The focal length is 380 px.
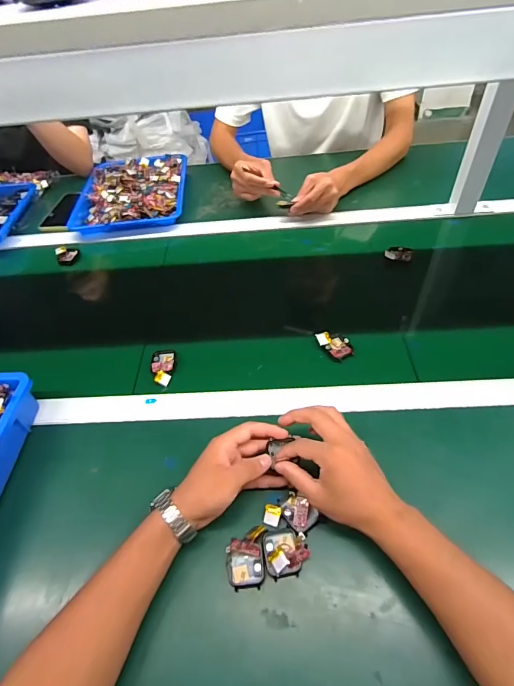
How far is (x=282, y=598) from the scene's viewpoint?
379mm

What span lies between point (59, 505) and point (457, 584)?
425mm

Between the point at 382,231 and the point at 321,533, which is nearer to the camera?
the point at 321,533

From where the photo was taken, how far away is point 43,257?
88.7cm

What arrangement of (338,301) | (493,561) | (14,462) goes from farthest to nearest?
(338,301), (14,462), (493,561)

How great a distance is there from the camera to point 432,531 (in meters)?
0.344

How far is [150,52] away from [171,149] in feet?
4.529

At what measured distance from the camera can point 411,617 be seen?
35.6 centimetres

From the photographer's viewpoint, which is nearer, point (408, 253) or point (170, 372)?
point (170, 372)

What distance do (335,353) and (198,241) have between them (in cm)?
41.6

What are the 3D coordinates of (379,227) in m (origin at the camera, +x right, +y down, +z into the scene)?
(0.380, -0.358, 1.179)

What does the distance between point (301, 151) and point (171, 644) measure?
1027 millimetres

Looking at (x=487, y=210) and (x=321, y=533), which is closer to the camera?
(x=321, y=533)

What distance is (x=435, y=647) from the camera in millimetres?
338

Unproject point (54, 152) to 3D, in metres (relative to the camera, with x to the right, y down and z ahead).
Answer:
(-0.484, -0.453, 0.915)

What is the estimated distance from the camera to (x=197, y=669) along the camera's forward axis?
0.346m

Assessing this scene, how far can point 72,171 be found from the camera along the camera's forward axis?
980 mm

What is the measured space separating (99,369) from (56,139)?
0.581m

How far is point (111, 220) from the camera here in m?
0.803

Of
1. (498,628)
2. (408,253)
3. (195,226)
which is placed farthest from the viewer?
(195,226)

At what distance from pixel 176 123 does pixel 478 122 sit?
44.91 inches

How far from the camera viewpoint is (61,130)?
88.8 cm

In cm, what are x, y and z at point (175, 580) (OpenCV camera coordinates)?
(-8.3, 24.2, 38.6)
